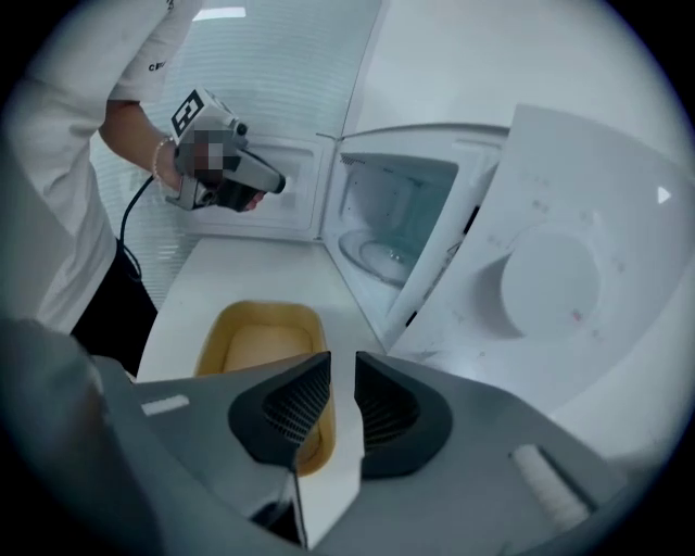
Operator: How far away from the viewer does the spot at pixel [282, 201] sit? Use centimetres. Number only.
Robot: 34.4
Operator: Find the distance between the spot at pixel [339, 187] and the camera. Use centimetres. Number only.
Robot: 34.5
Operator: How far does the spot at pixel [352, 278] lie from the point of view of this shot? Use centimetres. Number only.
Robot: 28.7
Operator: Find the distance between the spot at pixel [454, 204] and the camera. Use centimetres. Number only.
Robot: 10.8
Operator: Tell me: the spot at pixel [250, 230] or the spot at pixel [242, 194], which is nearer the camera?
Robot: spot at pixel [242, 194]
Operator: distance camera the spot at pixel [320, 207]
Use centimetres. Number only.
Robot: 37.3
